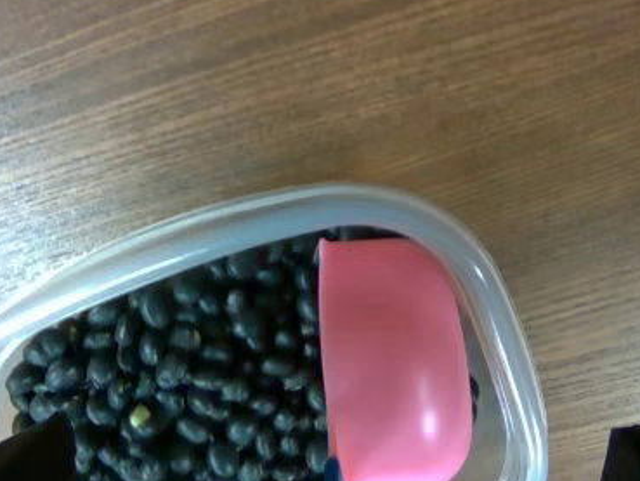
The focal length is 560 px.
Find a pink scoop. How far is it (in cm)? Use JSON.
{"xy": [391, 325], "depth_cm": 14.5}
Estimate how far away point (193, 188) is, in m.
0.213
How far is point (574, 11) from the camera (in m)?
0.193
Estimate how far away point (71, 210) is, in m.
0.216
